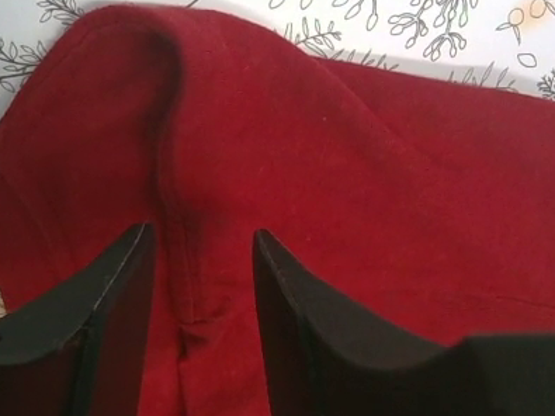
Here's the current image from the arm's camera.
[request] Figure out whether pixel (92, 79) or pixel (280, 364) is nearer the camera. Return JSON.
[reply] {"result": "pixel (280, 364)"}
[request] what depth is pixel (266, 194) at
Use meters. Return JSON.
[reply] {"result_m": 0.170}
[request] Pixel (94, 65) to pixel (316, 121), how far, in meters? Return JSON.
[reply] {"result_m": 0.067}
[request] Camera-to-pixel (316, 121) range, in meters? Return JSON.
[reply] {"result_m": 0.168}
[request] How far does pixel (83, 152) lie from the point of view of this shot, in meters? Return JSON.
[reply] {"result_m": 0.149}
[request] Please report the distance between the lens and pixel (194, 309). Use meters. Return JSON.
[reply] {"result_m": 0.174}
